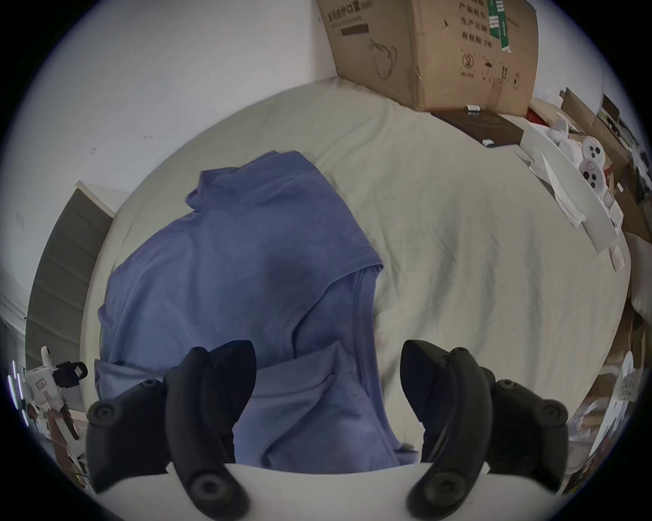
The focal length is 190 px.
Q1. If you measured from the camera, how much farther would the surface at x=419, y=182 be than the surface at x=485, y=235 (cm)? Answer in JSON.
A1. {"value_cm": 4.9}

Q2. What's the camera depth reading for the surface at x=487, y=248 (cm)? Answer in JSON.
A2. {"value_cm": 15.7}

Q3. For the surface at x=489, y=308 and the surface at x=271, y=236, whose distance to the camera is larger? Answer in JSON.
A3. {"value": "surface at x=271, y=236"}

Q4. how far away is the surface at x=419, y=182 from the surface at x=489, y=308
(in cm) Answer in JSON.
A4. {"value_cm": 16.6}

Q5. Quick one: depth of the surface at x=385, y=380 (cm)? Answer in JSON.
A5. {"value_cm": 13.3}

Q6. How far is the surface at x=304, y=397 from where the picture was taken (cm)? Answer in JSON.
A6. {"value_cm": 12.8}

